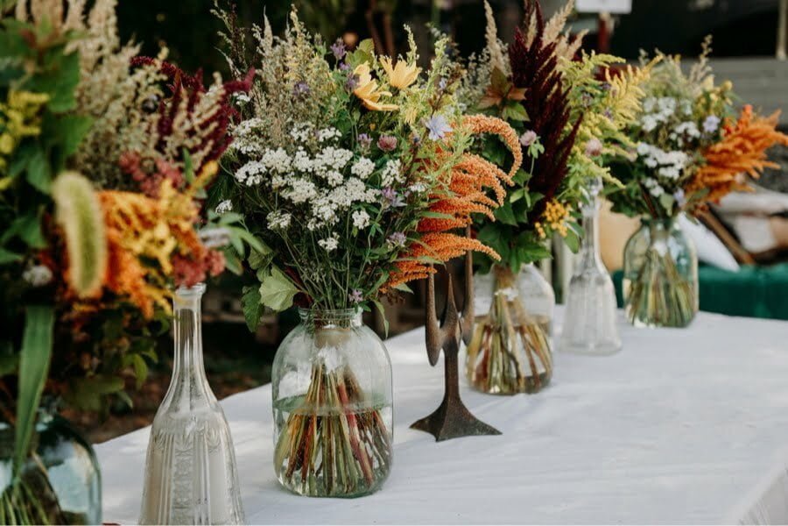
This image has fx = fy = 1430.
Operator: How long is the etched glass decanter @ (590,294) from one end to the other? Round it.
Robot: 0.3 m.
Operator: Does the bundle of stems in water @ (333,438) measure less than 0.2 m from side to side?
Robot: yep
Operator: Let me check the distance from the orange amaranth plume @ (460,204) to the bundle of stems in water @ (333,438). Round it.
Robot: About 0.3 m apart.
